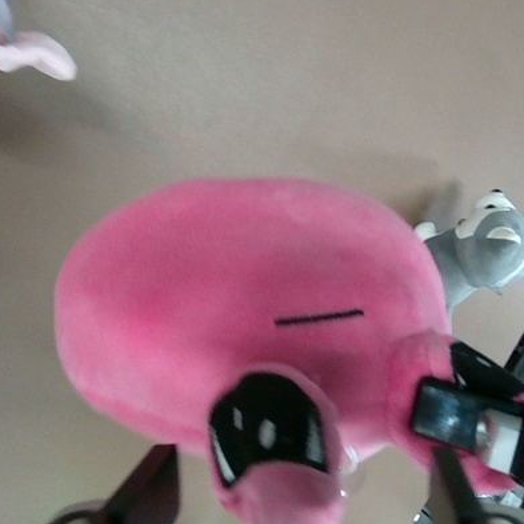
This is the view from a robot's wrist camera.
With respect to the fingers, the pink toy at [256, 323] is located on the left.
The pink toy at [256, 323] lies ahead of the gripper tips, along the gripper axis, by 74 millimeters.
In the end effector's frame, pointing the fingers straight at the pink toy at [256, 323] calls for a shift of 26 millimeters left and 40 millimeters up.
